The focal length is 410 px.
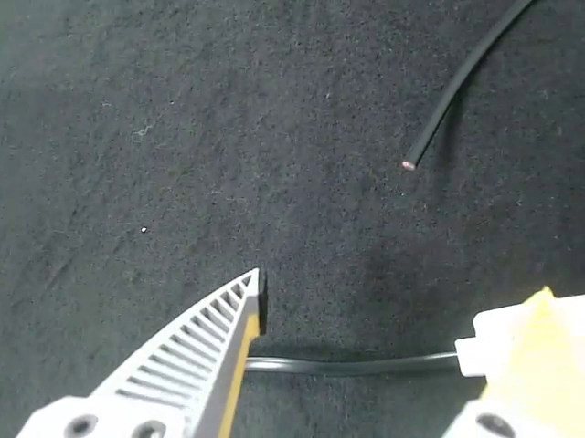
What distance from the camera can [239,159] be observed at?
0.19 metres

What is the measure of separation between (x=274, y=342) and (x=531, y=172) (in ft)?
0.39

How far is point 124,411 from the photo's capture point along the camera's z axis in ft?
0.24

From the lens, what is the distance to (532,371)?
80mm

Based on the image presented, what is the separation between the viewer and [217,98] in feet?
0.65

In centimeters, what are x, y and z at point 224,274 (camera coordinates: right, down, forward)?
(-2.5, 2.6, 18.1)

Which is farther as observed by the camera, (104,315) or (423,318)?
(104,315)

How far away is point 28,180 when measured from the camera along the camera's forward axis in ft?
0.72

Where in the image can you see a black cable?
[352, 367]

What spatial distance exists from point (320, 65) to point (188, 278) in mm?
112

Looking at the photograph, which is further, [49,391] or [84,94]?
[84,94]

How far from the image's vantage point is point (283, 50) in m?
0.19

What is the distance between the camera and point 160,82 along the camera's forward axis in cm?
20.8

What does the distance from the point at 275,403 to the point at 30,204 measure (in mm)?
160

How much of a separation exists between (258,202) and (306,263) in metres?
0.04

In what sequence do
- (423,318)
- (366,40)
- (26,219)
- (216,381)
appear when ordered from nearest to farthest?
(216,381) < (423,318) < (366,40) < (26,219)

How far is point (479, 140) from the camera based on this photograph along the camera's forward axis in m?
0.16

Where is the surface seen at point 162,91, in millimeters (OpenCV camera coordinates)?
(-60, -61, 207)
